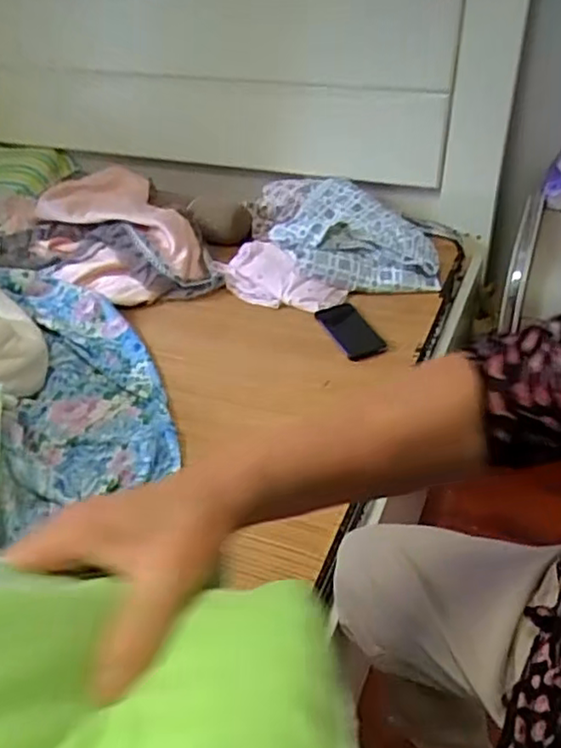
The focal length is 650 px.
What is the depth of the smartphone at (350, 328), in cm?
115.5
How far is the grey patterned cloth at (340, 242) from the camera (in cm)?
132.3
